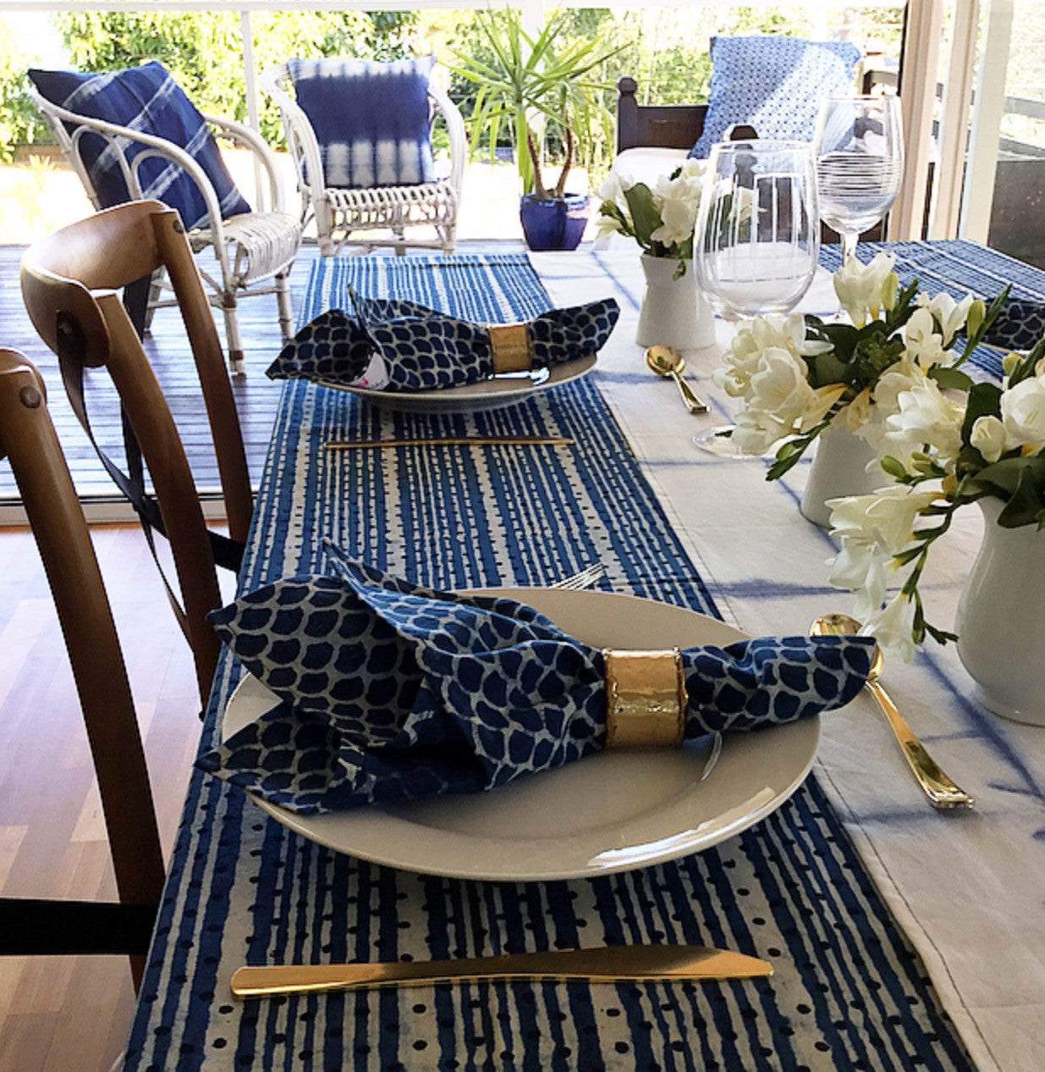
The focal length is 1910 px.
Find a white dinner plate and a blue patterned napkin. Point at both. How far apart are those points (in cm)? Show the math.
White dinner plate: pixel (584, 790), depth ≈ 87.3 cm
Blue patterned napkin: pixel (464, 692), depth ≈ 84.3 cm
Offset across the image ≈ 7.1 cm
Depth offset = 87.3 − 84.3 = 3.0 cm
Straight-line distance = √(offset across the image² + depth offset²) = √(7.1² + 3.0²) = 7.7 cm
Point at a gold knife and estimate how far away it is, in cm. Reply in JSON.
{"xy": [507, 967], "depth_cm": 78.1}
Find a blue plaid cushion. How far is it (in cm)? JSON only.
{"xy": [146, 116], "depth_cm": 394.8}
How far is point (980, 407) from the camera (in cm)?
87.0
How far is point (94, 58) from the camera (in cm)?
496.5
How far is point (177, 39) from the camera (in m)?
4.961
